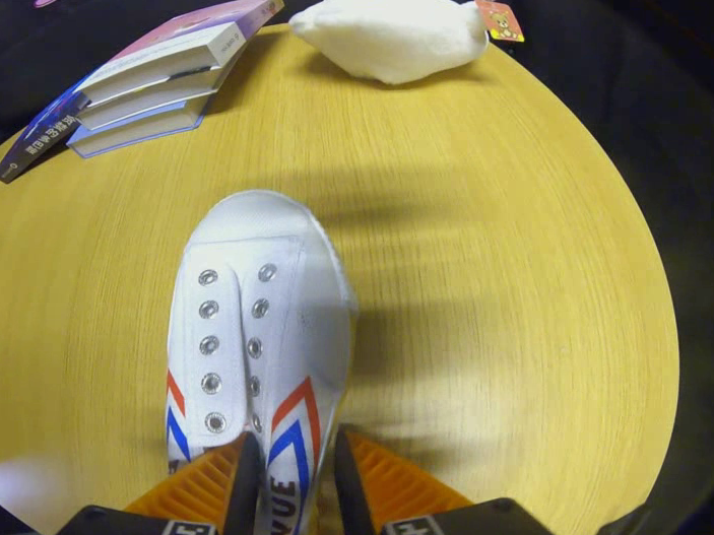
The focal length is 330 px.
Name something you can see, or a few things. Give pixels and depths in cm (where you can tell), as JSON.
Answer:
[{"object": "wooden table", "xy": [501, 315], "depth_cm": 17.6}, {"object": "white plush toy", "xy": [395, 28]}, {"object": "white canvas shoe", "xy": [258, 336], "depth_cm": 12.6}]

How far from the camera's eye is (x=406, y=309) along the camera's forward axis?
181 millimetres

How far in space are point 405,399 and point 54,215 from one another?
387 millimetres

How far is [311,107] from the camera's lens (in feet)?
0.892

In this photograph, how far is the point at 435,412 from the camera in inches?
6.03

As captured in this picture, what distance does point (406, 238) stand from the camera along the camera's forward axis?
0.201 metres

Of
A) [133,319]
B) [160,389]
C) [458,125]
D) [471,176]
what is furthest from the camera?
[458,125]

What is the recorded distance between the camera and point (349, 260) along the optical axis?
19.6 cm

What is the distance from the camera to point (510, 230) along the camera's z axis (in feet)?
0.661

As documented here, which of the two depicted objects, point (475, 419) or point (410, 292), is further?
point (410, 292)

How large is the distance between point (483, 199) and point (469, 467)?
0.614ft

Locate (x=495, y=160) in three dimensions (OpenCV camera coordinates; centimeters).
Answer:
(10.9, -9.6, 23.1)

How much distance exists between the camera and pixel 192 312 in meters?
0.132

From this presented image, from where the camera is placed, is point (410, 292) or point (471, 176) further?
point (471, 176)

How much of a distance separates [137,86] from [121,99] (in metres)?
0.028

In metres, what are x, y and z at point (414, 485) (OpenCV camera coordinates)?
(0.024, 0.081, 0.088)

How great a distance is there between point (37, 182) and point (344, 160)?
0.421 meters

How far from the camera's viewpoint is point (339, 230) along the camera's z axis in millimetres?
206
